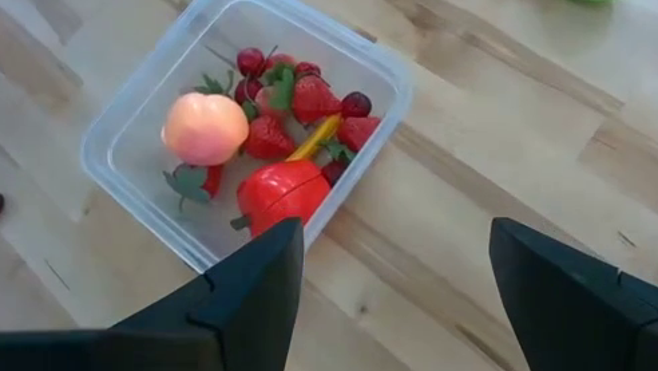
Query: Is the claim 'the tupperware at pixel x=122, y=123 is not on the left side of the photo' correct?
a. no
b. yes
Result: a.
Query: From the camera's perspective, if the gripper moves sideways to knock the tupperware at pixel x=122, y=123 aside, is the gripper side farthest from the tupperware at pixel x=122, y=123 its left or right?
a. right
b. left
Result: a.
